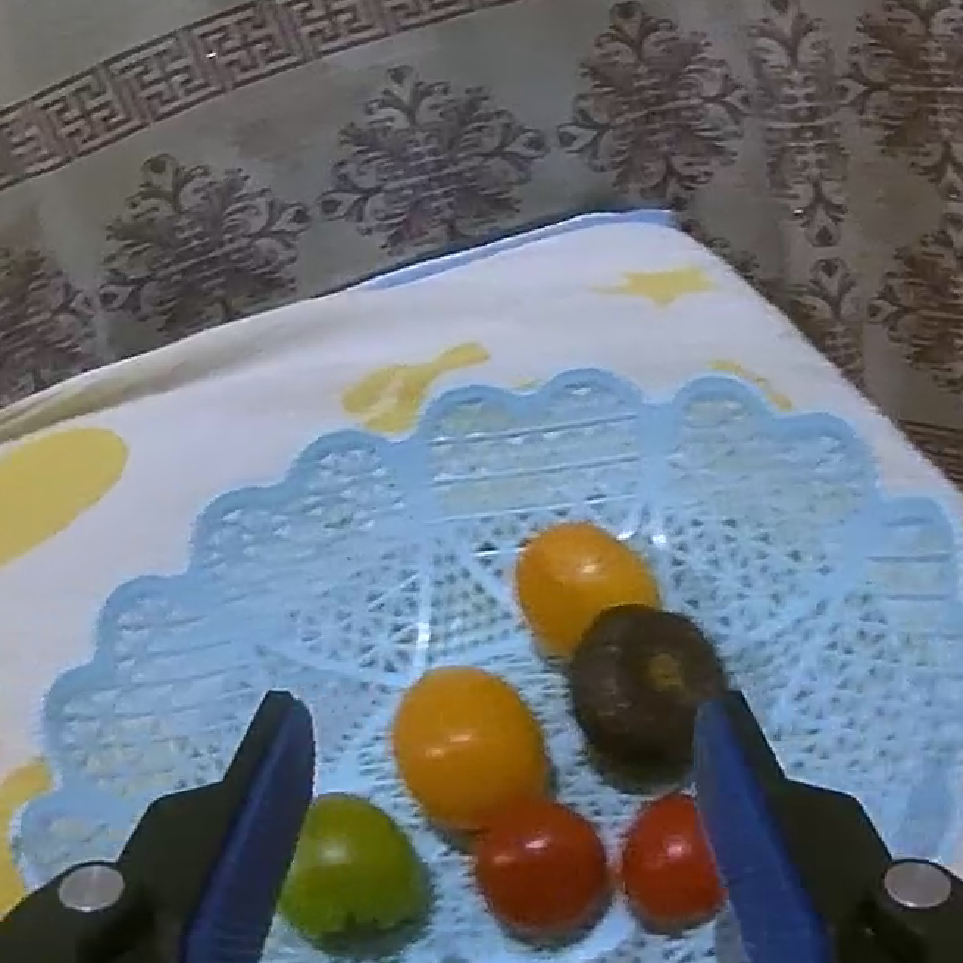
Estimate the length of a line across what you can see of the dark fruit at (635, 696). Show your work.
Real size ≈ 4.1 cm
Edges: (601, 770), (675, 614)
Size in pixels = sqrt((675 - 601)^2 + (770 - 614)^2) = 173 px
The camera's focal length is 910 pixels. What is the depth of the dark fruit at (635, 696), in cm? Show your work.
Depth = focal length * real size / size in pixels = 910 * 4.1 / 173 = 21.6 cm
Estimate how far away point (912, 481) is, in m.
0.268
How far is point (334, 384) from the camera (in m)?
0.409
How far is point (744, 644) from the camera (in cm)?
22.5
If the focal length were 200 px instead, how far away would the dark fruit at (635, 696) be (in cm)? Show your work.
Depth = focal length * real size / size in pixels = 200 * 4.1 / 173 = 4.7 cm
